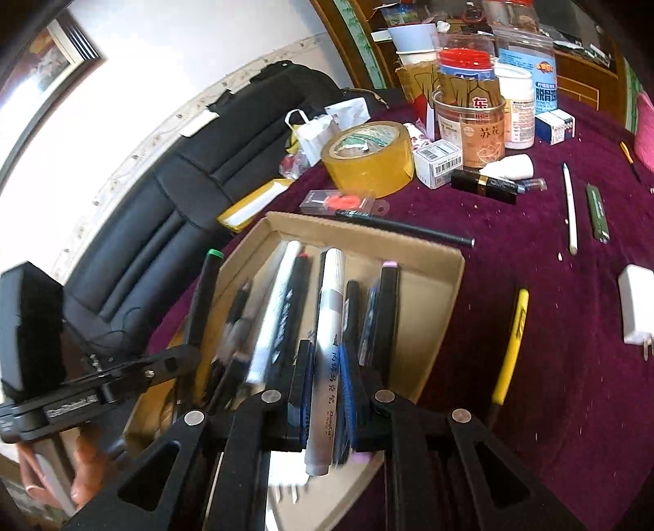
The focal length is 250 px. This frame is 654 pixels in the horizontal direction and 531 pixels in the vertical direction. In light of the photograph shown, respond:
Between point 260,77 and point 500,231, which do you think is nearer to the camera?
point 500,231

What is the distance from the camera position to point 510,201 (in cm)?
18.5

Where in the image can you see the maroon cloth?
(572, 388)

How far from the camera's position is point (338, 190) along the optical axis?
27.8 centimetres

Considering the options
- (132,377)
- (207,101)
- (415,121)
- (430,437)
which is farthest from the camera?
(207,101)

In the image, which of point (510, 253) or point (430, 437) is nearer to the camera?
point (430, 437)

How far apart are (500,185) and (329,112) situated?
2.994 ft

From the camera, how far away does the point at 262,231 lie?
26.1 cm

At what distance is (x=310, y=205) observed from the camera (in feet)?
0.93

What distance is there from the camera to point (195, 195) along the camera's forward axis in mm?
890

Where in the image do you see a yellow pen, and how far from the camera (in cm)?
(511, 346), 12.9 cm

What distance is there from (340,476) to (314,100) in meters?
1.38

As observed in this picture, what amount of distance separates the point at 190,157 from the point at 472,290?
108.8 centimetres

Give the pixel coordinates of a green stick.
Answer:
(597, 212)

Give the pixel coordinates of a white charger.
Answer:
(635, 311)

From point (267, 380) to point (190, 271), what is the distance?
36.56 inches

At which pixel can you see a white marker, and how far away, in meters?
(329,326), 0.126 meters

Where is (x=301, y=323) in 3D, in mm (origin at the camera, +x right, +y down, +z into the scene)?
(-18, 35, 204)

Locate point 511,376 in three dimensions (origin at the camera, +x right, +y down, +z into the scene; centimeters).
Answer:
(12.4, 6.3, 12.2)

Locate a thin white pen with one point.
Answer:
[570, 212]

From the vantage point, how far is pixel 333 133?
0.74 meters

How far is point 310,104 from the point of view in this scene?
1.03 m

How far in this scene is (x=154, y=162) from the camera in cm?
84.4
